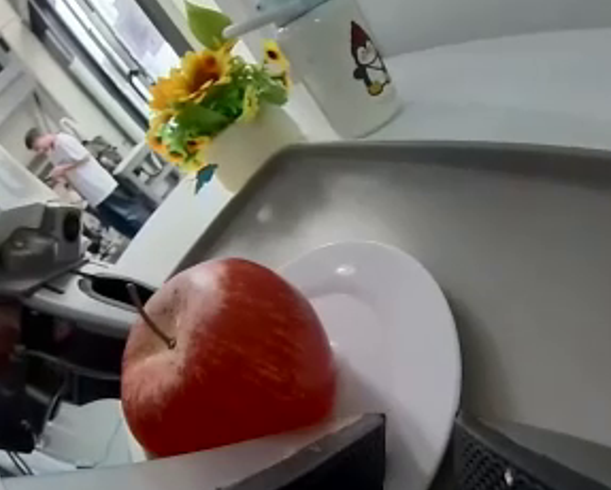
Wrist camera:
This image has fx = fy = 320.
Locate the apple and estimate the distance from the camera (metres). (226, 356), 0.09 metres
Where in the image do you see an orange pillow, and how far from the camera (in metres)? no orange pillow in view
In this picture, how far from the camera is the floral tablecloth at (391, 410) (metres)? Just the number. not in the image
